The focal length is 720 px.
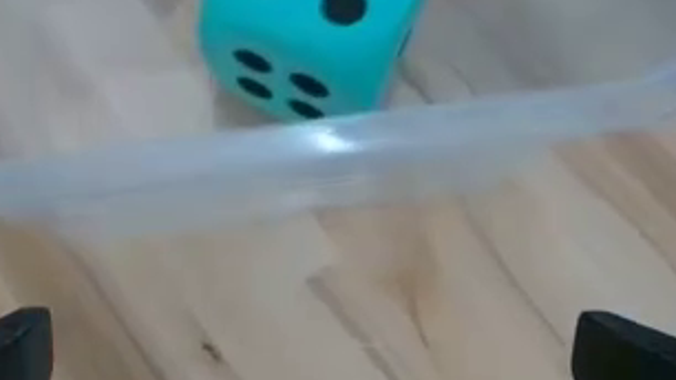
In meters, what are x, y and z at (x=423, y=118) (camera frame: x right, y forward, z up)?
(0.021, 0.191, 0.018)

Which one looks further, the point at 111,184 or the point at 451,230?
the point at 451,230

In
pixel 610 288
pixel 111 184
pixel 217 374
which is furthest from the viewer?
pixel 610 288

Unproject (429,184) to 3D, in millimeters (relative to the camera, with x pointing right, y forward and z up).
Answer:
(41, 343, 2)

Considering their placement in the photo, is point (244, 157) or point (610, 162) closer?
point (244, 157)

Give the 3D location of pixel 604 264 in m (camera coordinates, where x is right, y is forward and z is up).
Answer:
(0.118, 0.339, -0.034)

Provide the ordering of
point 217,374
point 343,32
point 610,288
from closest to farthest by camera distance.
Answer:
point 343,32, point 217,374, point 610,288

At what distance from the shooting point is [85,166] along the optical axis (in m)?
0.179

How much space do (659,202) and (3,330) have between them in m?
0.323

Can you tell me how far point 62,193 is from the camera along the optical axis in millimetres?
178

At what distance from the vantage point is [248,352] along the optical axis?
0.314m

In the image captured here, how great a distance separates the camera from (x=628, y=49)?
37.1cm

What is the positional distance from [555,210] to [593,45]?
0.088m

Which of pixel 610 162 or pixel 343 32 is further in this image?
pixel 610 162

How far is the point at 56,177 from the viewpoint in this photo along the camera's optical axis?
0.582 feet

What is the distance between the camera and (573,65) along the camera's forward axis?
1.203 feet

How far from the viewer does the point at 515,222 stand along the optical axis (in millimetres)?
342

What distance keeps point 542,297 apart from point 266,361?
127mm

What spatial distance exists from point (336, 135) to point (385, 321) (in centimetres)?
15.6

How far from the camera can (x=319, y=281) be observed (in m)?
0.326

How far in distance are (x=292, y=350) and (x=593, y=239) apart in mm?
146

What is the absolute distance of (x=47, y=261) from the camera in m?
0.316

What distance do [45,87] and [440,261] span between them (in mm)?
208
